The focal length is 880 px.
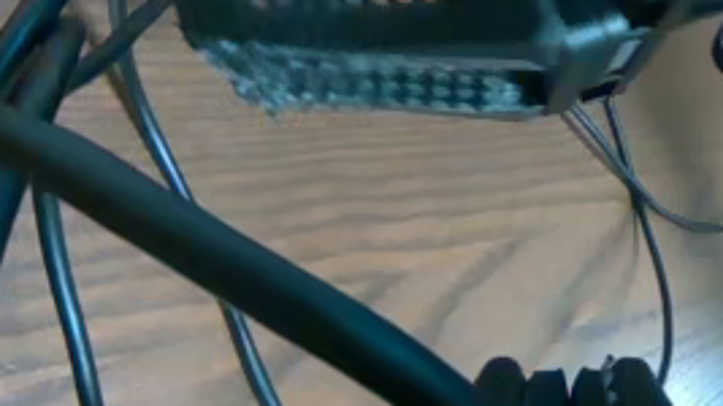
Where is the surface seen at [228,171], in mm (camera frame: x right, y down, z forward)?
(-42, -11, 311)

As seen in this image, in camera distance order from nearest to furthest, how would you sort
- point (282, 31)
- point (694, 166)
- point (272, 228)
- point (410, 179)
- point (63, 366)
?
point (282, 31) → point (63, 366) → point (272, 228) → point (410, 179) → point (694, 166)

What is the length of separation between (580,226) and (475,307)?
9.0 centimetres

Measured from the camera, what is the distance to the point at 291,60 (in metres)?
0.19

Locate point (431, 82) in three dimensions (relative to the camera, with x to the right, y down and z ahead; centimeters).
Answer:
(1.6, -2.8, 20.3)

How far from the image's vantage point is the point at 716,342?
20.20 inches

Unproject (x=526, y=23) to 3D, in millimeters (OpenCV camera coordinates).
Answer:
(31, -34, 164)

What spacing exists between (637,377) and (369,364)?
0.03m

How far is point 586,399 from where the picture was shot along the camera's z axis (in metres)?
0.08

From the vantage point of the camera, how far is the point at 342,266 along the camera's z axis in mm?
337

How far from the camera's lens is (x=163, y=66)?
29.9cm

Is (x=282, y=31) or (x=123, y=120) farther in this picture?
(x=123, y=120)

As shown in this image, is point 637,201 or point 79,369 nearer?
point 79,369

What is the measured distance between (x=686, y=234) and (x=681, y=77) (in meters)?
0.10

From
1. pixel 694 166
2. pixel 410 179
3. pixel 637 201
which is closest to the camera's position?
pixel 410 179

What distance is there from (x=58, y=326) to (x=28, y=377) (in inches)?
0.57

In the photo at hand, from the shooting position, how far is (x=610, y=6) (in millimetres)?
168

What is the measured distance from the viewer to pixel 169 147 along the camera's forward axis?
0.30 meters

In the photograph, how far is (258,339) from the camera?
31.2 cm

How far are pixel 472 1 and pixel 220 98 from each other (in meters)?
0.16

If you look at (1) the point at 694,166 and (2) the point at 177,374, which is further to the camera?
(1) the point at 694,166

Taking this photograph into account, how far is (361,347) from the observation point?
0.08m
